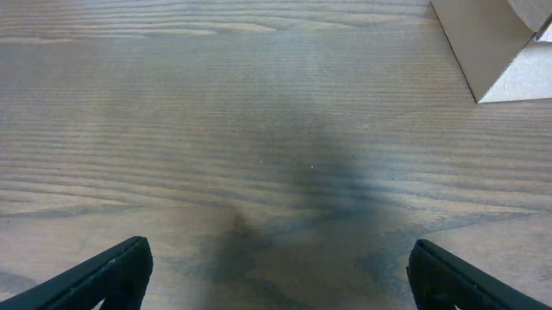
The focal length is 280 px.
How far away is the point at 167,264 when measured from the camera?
0.190 meters

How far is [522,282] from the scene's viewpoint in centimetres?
16.4

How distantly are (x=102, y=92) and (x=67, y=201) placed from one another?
129 millimetres

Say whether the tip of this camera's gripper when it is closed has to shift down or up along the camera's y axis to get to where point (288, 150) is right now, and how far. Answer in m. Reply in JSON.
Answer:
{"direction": "up", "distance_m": 0.038}

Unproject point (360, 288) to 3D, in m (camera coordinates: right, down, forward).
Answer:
(0.051, 0.082, 0.171)

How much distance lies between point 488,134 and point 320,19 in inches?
8.41

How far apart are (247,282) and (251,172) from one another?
82mm

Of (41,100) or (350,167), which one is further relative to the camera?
(41,100)

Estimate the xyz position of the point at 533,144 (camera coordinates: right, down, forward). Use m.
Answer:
(0.196, -0.008, 0.213)

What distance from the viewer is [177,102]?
0.277 meters

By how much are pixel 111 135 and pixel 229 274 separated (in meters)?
0.176

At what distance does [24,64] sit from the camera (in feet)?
1.125

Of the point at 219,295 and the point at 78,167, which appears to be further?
the point at 78,167

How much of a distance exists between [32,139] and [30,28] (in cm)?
22.8

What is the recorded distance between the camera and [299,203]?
8.08 inches

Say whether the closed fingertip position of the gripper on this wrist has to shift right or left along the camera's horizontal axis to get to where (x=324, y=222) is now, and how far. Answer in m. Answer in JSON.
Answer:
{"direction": "right", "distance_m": 0.033}

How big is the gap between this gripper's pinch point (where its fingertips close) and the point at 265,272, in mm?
97

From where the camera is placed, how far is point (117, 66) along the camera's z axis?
0.320 m

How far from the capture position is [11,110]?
0.972 ft

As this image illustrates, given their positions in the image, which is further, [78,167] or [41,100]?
[41,100]

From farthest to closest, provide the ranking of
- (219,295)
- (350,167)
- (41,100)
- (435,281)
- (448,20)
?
1. (41,100)
2. (448,20)
3. (350,167)
4. (219,295)
5. (435,281)

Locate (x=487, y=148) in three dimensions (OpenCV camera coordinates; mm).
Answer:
(162, -5, 215)

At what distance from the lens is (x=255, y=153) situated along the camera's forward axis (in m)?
0.233

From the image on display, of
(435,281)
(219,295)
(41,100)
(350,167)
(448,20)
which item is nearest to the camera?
(435,281)

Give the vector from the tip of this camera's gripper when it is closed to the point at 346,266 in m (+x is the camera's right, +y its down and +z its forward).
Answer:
(0.044, 0.038, 0.084)

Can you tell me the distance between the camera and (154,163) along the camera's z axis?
23.9 cm

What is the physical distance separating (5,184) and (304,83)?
28.2 cm
